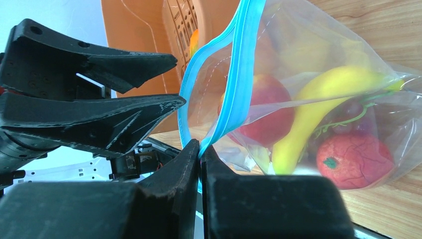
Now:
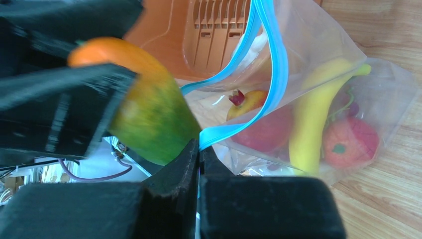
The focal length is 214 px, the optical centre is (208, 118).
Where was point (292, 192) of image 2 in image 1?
on the gripper
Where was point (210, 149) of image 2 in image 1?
on the gripper
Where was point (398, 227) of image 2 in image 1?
out of view
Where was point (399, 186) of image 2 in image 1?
out of view
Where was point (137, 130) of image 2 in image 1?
moved
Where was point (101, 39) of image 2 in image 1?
moved
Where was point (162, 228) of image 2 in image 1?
on the gripper
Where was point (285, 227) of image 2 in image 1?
on the gripper
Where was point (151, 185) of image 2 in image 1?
on the gripper
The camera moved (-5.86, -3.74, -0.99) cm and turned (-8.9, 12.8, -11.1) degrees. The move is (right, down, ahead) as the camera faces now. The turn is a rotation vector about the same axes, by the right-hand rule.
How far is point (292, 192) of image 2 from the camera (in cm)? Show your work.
Match in image 1: it moves with the camera, so can't triangulate
Depth by eye ≈ 3.2 cm
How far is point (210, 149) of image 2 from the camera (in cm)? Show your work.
Match in image 1: it moves with the camera, so can't triangulate
Depth by eye ≈ 12.4 cm
